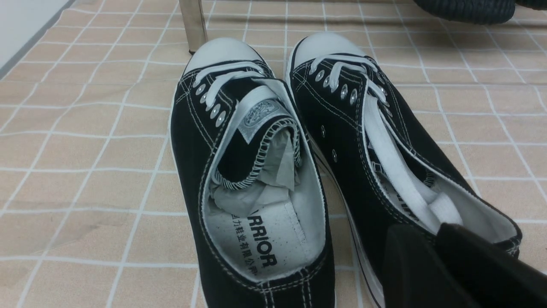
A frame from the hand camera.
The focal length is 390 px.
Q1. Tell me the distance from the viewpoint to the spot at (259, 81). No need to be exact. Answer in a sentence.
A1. The spot at (259, 81) sits about 244 millimeters away.

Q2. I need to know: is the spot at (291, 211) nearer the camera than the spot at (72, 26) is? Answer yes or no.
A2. Yes

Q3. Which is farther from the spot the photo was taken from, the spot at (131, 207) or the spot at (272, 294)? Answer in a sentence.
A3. The spot at (131, 207) is more distant.

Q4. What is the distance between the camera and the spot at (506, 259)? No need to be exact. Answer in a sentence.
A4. The depth is 99 millimeters.

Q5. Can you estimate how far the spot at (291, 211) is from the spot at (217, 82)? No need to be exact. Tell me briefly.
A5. Roughly 98 millimeters in a straight line.

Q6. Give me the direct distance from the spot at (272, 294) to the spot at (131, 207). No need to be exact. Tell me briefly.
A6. About 163 millimeters.

